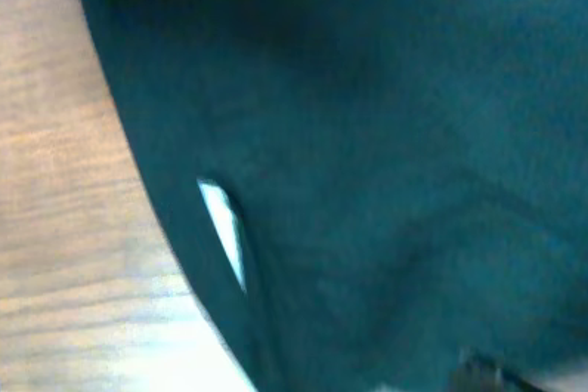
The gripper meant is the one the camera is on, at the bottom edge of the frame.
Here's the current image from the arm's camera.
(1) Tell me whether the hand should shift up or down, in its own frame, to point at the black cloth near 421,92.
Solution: up
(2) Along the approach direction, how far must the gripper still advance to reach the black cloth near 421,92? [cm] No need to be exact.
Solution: 13
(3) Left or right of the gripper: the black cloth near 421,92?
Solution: right
